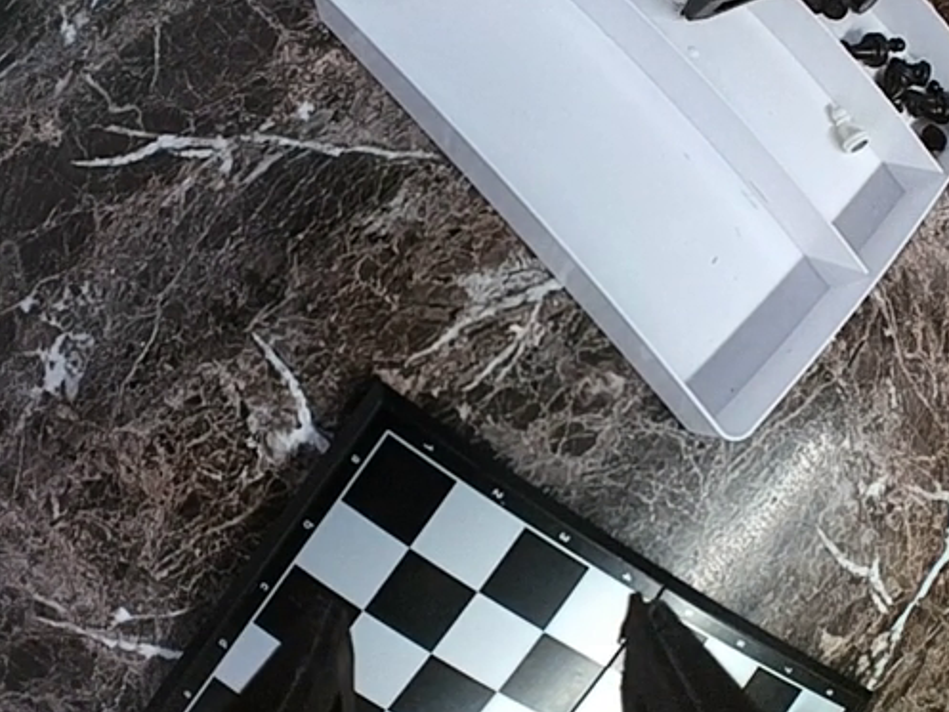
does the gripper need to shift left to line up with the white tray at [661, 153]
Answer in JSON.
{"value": false}
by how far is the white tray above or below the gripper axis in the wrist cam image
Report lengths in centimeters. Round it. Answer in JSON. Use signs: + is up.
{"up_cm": 3}
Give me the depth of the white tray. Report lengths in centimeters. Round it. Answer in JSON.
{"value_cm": 28}
